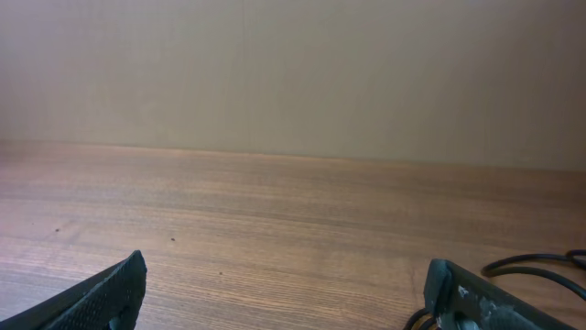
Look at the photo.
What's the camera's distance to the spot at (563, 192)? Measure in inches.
Approximately 19.5 inches
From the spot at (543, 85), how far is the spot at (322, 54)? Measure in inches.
Approximately 15.4 inches
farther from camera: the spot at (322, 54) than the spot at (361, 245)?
Yes
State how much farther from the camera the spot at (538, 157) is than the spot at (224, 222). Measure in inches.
Approximately 5.3 inches
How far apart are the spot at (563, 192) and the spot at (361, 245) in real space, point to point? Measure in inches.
Approximately 15.3 inches
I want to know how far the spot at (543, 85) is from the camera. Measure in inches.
Approximately 20.3 inches
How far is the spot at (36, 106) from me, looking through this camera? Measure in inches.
Approximately 28.1 inches
